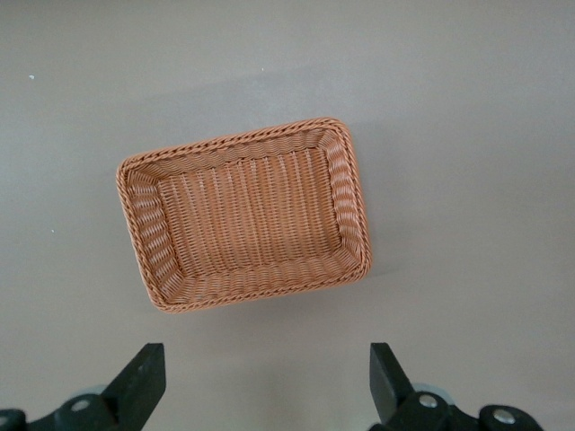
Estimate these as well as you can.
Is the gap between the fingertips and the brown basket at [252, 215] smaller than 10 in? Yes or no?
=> no
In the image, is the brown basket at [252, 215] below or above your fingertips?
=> above
